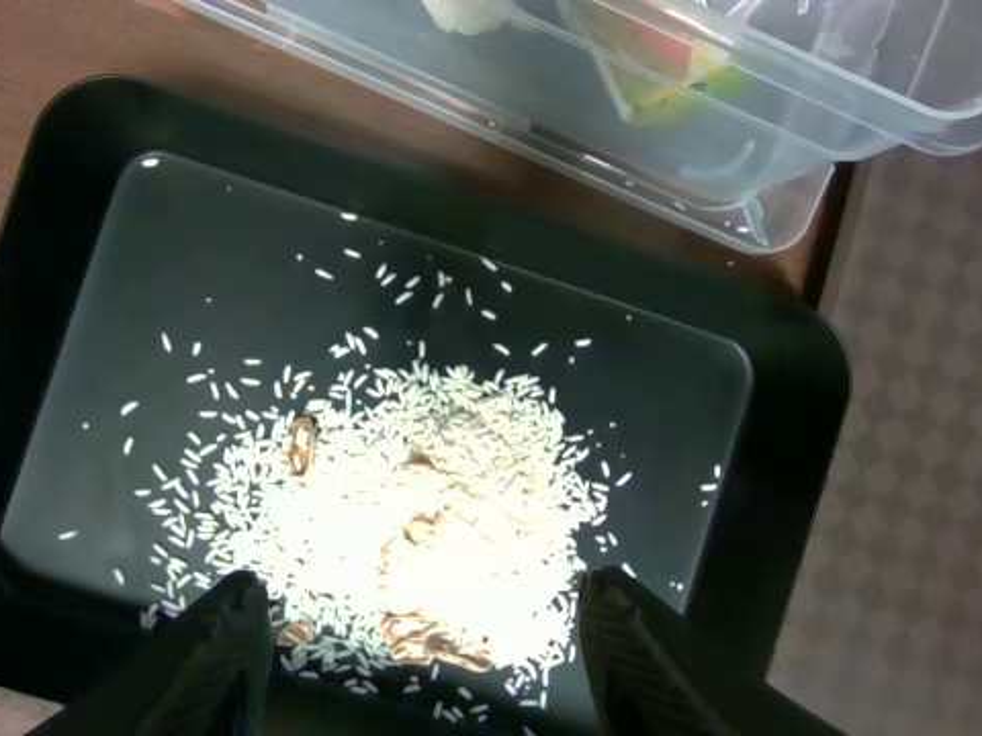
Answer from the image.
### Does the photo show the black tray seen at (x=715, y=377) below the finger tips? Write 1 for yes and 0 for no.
0

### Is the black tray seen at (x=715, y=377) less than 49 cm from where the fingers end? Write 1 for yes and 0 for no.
1

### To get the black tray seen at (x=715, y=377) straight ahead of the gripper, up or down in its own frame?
down

